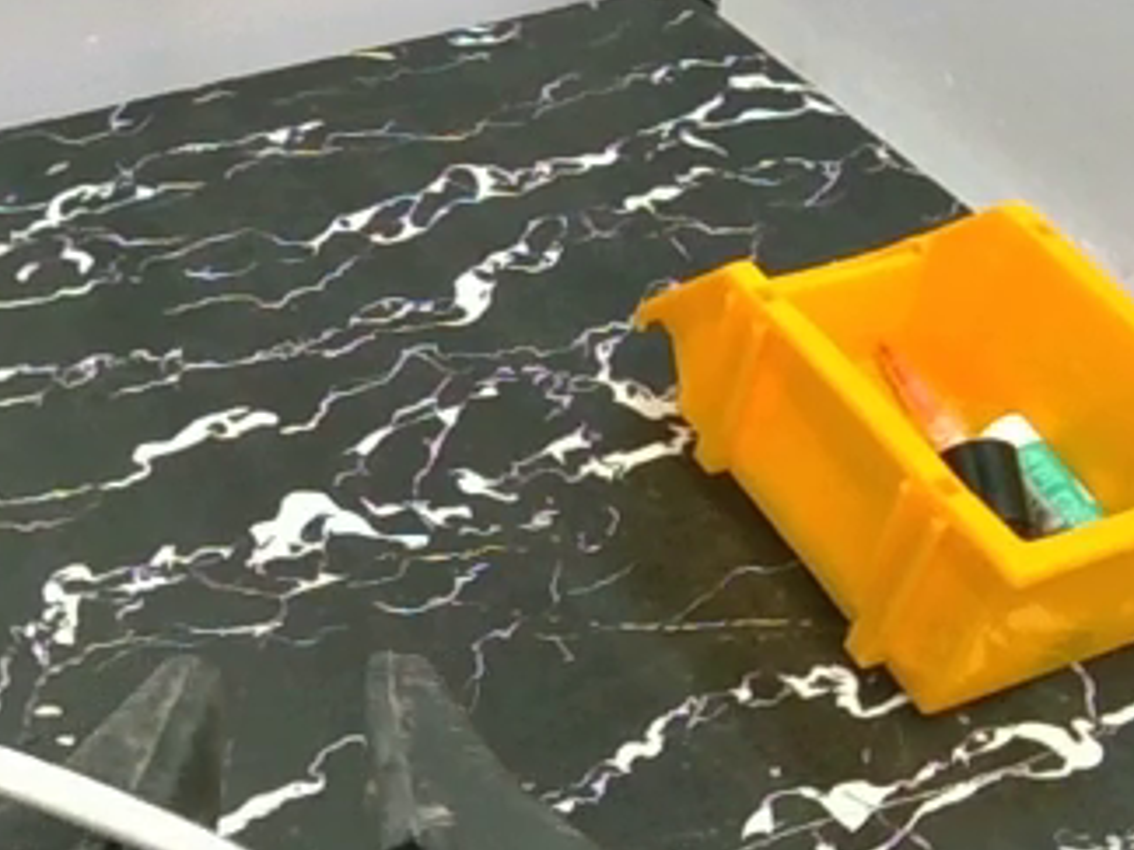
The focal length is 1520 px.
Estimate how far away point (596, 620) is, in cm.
47.5
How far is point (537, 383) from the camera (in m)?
0.551
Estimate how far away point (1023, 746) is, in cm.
45.2
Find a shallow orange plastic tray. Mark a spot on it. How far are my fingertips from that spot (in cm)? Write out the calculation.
Where the fingertips would meet: at (282, 689), depth ≈ 14.9 cm
Shallow orange plastic tray: at (985, 606), depth ≈ 41.7 cm
Forward = object depth - fingertip depth = 41.7 - 14.9 = 26.8 cm
Right of the fingertips ≈ 17.9 cm
Down from the fingertips ≈ 0.9 cm
Total distance = sqrt(forward^2 + right^2 + down^2) = sqrt(26.8^2 + 17.9^2 + 0.9^2) = 32.2 cm
